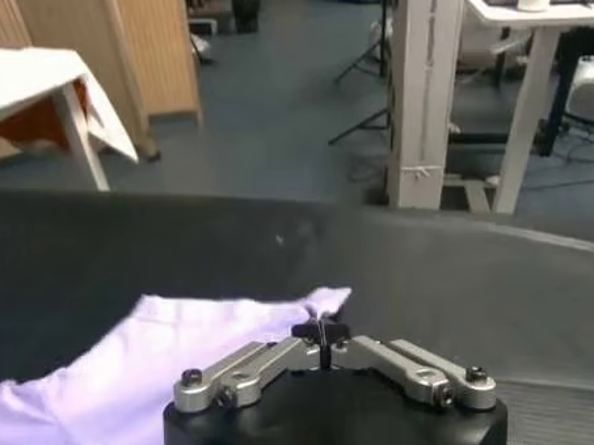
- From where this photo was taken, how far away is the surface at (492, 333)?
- approximately 0.27 m
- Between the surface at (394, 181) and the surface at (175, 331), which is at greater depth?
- the surface at (394, 181)
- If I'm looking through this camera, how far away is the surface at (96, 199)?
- approximately 0.44 m
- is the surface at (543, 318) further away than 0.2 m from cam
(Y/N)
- Y
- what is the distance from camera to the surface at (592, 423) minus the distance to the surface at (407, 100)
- approximately -0.79 m
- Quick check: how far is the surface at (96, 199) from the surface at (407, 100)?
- approximately 0.78 m
